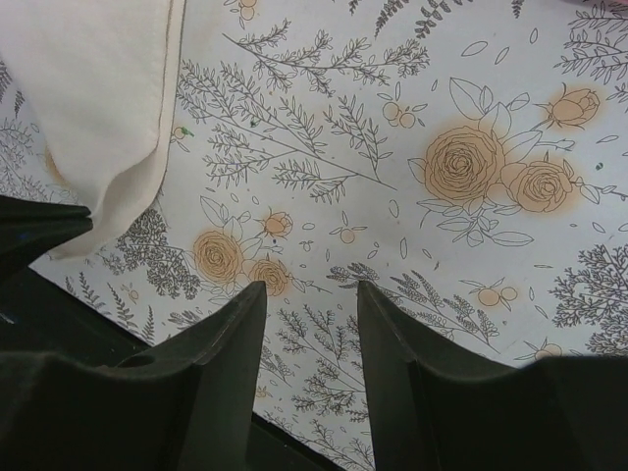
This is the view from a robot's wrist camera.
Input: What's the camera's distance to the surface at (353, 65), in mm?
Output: 212 mm.
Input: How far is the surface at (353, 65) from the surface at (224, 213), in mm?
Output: 126 mm.
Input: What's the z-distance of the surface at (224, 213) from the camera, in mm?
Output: 264 mm.
